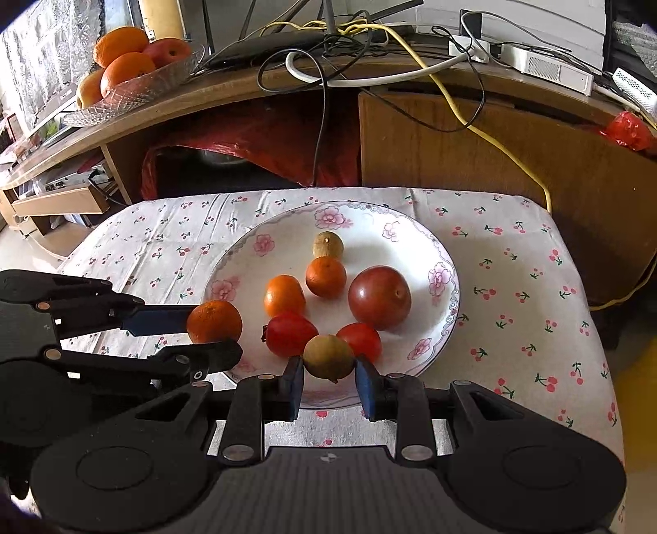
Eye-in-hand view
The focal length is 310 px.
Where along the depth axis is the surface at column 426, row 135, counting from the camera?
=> 27.2 centimeters
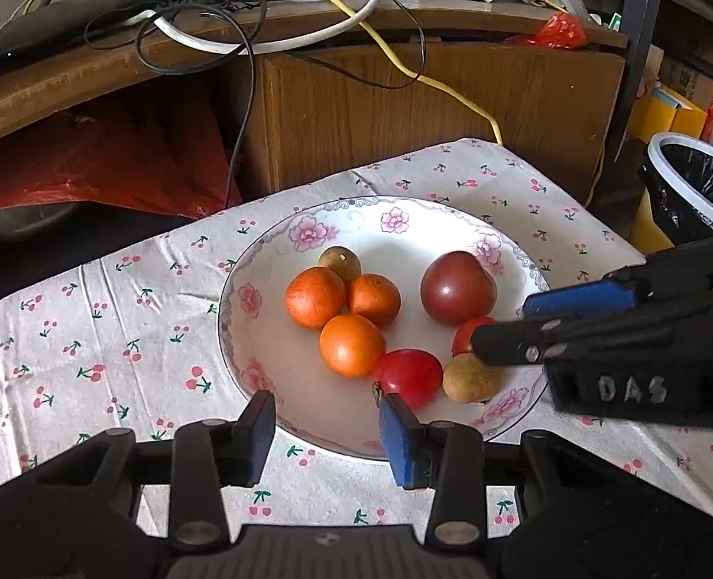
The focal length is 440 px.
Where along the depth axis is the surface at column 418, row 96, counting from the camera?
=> 35.7 centimeters
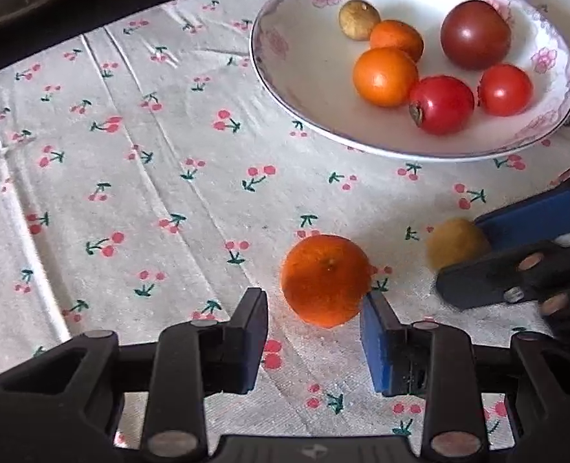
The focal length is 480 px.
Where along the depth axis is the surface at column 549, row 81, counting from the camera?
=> 23.1 centimeters
